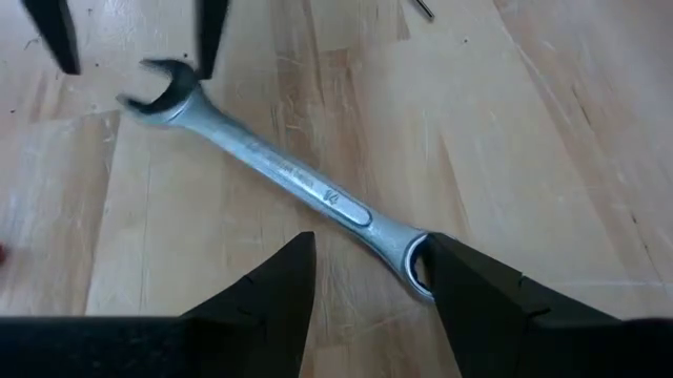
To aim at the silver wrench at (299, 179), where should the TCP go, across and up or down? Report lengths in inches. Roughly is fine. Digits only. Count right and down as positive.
[-1, -1]
